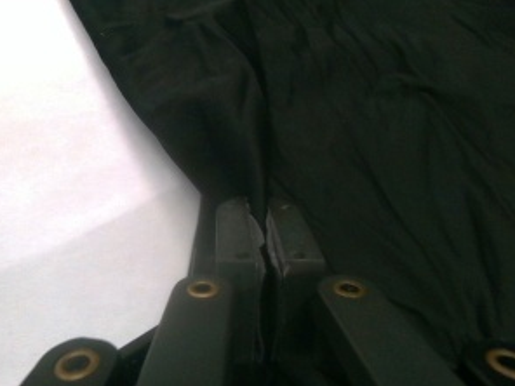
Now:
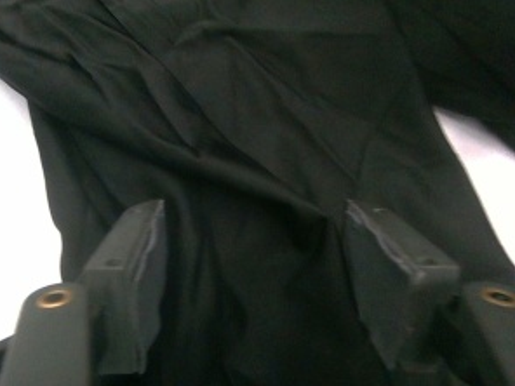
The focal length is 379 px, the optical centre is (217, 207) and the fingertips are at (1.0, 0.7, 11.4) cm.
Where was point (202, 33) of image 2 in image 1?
[401, 86]
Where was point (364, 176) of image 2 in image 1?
out of view
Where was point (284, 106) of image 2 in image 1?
[472, 166]
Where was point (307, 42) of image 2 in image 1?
[499, 111]
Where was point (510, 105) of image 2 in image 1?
out of view
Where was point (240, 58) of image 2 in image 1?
[435, 115]
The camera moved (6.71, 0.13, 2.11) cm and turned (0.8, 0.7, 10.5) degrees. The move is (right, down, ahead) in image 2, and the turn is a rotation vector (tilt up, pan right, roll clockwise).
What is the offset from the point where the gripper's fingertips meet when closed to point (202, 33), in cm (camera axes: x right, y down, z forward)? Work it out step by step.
Same point in image 1: (401, 86)
Lens distortion: small
Without the rotation = (401, 86) rotated by (-0.8, -0.7, -10.5) degrees = (370, 62)
Parallax in x = 370 - 202 = 168 px
Pixels from centre = 370 - 217 = 153 px
Depth = (focal length * move right - pixels from centre * move ahead) / parallax = (379 * 6.71 - 153 * 2.11) / 168 = (2543.09 - 322.83) / 168 = 2220.26 / 168 = 13.2 cm
Right of the camera = (x - centre x) * depth / focal length = (202 - 217) * 13.2 / 379 = -0.5 cm
Down from the camera = (y - centre y) * depth / focal length = (33 - 207) * 13.2 / 379 = -6.1 cm
From the fingertips = (right, down, depth) - fingertips = (-0.5, -6.1, 13.2) - (1.0, 0.7, 11.4) = (-1.5, -6.8, 1.8) cm
Is that point where the fingertips would close? no
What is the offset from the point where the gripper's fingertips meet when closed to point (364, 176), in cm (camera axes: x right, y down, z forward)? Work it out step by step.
Same point in image 1: out of view, so can't triangulate
Depth: about 11.7 cm
Right of the camera = (x - centre x) * depth / focal length = (364 - 217) * 11.7 / 379 = 4.5 cm
Down from the camera = (y - centre y) * depth / focal length = (176 - 207) * 11.7 / 379 = -1.0 cm
From the fingertips = (right, down, depth) - fingertips = (4.5, -1.0, 11.7) - (1.0, 0.7, 11.4) = (3.5, -1.7, 0.3) cm
Is that point where the fingertips would close? maybe
